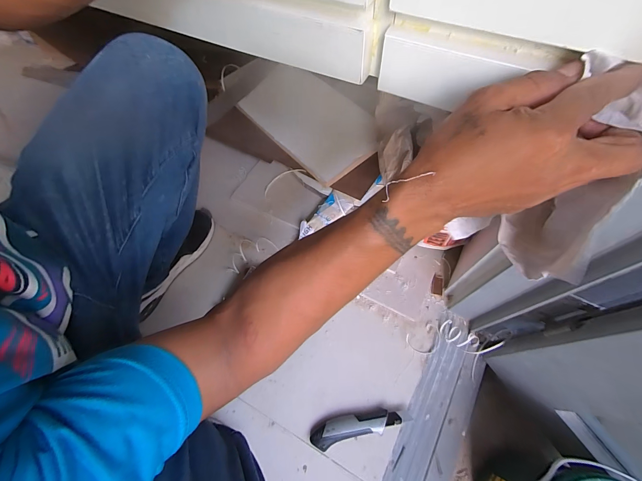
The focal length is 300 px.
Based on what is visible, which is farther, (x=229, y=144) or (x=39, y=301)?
(x=229, y=144)

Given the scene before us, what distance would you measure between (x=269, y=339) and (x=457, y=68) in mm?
282

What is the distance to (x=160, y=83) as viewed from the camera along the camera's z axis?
34.7cm

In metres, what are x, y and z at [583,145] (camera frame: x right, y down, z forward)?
(0.176, -0.063, 0.198)

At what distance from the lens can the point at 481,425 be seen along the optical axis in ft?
1.849

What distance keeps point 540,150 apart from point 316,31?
227 mm

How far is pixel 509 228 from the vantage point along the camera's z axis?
30.4cm

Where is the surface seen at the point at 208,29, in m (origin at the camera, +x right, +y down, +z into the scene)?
(-0.133, -0.250, 0.351)

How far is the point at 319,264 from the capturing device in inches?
10.10

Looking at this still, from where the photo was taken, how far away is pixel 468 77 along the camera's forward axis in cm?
24.9

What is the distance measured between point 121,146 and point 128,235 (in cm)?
11.1

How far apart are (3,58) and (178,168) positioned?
1.198 metres

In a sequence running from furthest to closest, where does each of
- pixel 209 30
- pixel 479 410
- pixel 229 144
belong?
pixel 229 144 → pixel 479 410 → pixel 209 30

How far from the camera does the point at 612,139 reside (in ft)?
0.635

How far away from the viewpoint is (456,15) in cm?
22.2

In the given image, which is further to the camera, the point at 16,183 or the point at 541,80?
the point at 16,183

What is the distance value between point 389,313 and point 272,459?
1.063ft

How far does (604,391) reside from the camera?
1.114 ft

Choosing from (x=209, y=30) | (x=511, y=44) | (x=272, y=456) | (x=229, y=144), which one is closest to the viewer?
(x=511, y=44)

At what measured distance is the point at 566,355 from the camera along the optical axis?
365mm

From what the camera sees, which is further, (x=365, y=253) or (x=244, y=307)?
(x=244, y=307)

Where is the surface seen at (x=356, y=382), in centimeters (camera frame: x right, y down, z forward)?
(6.5, 26.1, 54.2)

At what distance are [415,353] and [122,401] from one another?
19.22 inches
